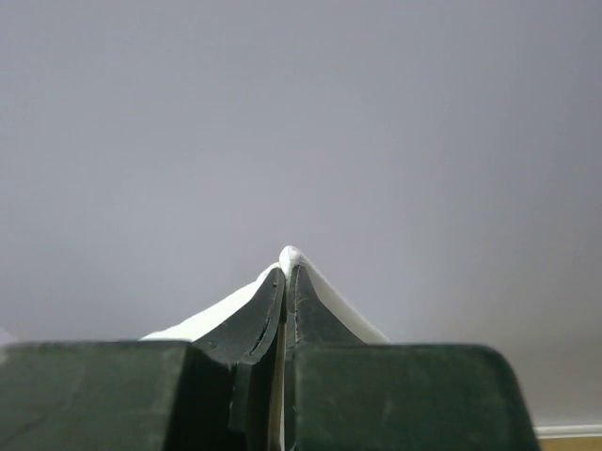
lens-to-point <126, 84> distance (metres): 0.398
point <496, 277> to point <126, 84> straight line (metres): 0.480
closest to lens, point <81, 246> or point <306, 82>: point <306, 82>
point <229, 257> minus point <435, 105> depth (metres): 0.160
point <263, 88> camera depth (metres): 0.375
